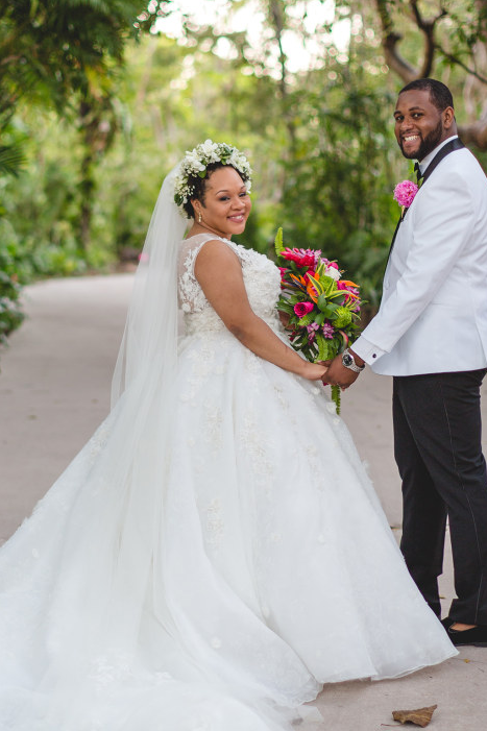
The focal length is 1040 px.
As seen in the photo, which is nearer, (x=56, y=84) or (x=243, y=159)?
(x=243, y=159)

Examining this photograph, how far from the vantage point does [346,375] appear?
390 centimetres

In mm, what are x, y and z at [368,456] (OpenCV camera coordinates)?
(877, 634, 7381)

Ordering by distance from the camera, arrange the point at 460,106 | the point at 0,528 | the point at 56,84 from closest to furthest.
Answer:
1. the point at 0,528
2. the point at 56,84
3. the point at 460,106

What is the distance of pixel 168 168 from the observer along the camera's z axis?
98.0 ft

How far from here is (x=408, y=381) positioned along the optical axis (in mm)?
3968

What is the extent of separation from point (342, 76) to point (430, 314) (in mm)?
10723

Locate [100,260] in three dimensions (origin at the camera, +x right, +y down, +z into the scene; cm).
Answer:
(-377, -278, 2728)

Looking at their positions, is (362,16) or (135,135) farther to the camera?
(135,135)

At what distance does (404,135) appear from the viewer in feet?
12.8

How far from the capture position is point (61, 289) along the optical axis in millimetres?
20605

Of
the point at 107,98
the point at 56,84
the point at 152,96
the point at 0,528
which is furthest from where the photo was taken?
the point at 152,96

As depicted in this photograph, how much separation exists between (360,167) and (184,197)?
1037cm

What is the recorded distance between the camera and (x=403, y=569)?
3725 mm

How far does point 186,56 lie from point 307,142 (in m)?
23.3

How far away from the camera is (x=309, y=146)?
14863 millimetres

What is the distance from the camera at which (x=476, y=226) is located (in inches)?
151

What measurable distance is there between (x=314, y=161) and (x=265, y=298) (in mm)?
10547

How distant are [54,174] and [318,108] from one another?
12.7 meters

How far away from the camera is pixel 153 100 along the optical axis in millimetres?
37881

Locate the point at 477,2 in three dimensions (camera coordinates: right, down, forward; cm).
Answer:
(235, -365, 1041)

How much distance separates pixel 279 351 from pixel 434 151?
95 centimetres

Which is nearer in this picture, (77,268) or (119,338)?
(119,338)
